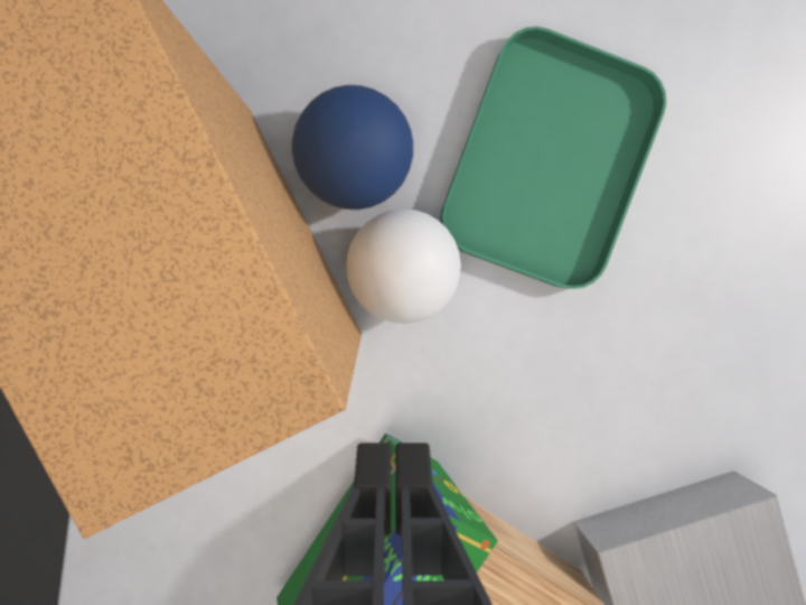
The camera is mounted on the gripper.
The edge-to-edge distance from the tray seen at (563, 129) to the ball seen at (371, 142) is 3.0 cm.
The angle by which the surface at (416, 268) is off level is 10°.
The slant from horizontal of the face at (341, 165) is 25°.
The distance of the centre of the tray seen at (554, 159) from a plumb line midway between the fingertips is 16.0 cm.
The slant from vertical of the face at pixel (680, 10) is 90°.
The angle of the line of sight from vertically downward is 4°.
